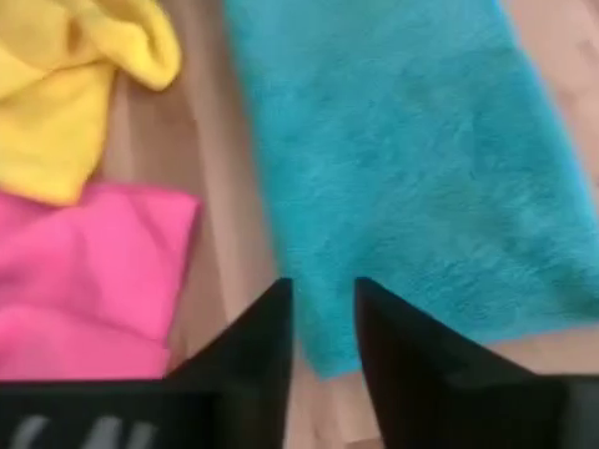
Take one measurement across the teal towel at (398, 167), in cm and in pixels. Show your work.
Real span ≈ 15.1 cm
Endpoints: (265, 196), (564, 132)
Span in the image = √((564 - 265)² + (196 - 132)²) = 306 px
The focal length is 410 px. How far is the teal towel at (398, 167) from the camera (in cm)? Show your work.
Distance = focal length · real span / span in the image = 410 · 15.1 / 306 = 20.2 cm
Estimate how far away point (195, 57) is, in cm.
25.7
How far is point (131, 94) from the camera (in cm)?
25.7
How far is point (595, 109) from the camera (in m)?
0.197
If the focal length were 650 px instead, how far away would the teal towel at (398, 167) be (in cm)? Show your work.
Distance = focal length · real span / span in the image = 650 · 15.1 / 306 = 32.1 cm
